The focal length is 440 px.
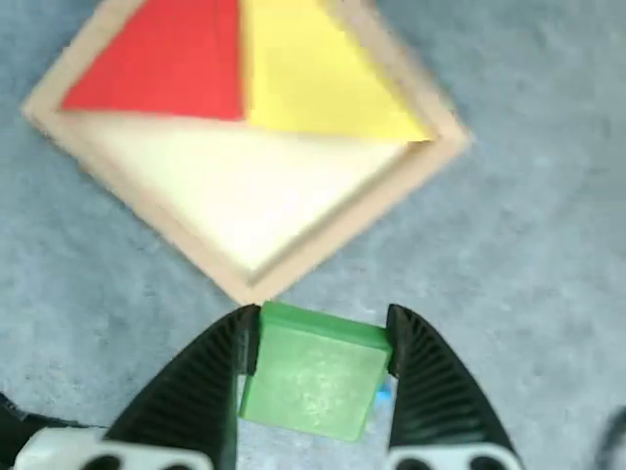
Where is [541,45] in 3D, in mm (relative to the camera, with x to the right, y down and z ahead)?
(78, -68, 160)

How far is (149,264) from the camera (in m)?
0.200

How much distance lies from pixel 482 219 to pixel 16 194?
0.199 meters

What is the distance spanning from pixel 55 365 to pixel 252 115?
16.8 centimetres

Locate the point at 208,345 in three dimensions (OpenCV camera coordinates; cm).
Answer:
(-2.7, 2.5, 10.1)

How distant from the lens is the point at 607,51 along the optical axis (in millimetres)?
160

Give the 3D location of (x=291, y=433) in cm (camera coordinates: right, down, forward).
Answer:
(-1.8, 10.8, 24.1)

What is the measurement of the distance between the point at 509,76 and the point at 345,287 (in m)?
0.109

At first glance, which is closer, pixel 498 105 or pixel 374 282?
pixel 498 105

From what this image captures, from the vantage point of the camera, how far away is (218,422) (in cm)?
8.4

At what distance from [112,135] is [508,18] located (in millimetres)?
154

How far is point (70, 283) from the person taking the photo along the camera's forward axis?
205 millimetres

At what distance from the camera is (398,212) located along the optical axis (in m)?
0.188

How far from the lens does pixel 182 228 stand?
0.604 feet

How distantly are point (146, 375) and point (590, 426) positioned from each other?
0.766 ft

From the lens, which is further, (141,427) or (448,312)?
(448,312)

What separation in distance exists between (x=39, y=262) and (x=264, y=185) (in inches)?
4.39

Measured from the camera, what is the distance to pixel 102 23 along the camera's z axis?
0.152 metres

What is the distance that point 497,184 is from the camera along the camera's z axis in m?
0.182

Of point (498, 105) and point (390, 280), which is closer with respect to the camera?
point (498, 105)

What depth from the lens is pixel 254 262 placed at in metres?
0.196

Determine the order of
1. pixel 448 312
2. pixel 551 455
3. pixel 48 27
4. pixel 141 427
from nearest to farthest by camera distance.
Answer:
pixel 141 427 < pixel 48 27 < pixel 448 312 < pixel 551 455

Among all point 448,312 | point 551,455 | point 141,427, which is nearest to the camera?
point 141,427
